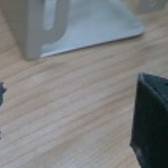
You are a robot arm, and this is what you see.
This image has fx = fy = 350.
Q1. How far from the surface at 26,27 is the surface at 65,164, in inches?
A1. About 3.2 inches apart.

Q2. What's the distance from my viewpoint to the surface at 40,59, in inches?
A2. It's about 8.1 inches away.

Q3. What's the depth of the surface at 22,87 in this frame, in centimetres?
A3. It's roughly 18.7 centimetres from the lens.

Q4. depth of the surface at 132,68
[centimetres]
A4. Maybe 21.4 centimetres.

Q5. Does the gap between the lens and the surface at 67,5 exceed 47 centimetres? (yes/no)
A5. no

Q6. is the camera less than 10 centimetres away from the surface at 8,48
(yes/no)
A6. no

